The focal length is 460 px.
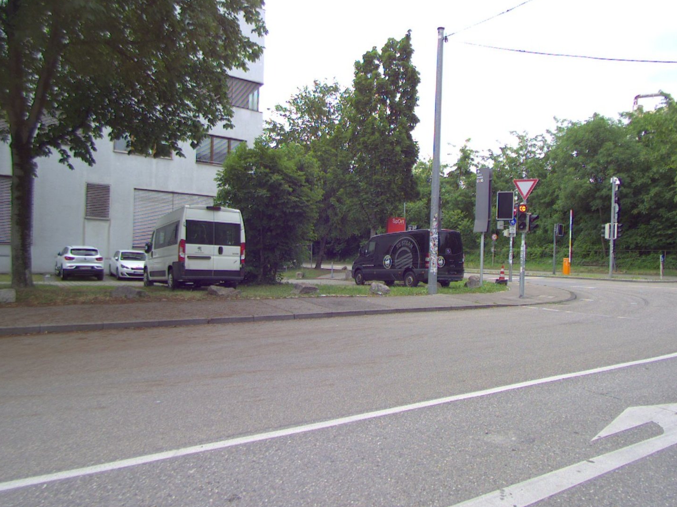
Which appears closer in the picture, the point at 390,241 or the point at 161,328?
the point at 161,328

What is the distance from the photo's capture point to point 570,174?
39365 millimetres

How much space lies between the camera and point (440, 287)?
55.4 feet

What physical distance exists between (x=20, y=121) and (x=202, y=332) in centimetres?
733

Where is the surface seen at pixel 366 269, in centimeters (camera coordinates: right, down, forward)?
(126, 72, 2140)

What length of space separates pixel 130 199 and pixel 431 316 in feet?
72.2

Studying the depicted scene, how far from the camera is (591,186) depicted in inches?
1627

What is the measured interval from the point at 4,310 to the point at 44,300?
133cm

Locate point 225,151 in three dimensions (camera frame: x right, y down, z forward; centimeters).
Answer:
(-451, -391, 1829)

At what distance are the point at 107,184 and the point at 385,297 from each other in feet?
65.5

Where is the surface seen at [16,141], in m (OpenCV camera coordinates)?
(-7.80, -2.61, 11.01)

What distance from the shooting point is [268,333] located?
27.1 ft

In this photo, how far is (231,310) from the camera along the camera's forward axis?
33.6ft

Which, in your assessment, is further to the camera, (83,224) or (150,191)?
(150,191)

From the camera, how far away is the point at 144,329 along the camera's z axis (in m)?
8.35

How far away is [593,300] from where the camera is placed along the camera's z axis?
51.5 feet

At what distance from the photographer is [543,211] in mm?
48009

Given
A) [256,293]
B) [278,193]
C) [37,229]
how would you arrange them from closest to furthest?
[256,293]
[278,193]
[37,229]

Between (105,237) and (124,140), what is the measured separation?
1422cm

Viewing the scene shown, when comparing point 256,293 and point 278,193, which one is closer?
point 256,293

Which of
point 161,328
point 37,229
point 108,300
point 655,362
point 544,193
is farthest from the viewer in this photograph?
point 544,193

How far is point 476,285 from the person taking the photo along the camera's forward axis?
18166mm

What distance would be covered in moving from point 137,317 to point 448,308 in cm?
783
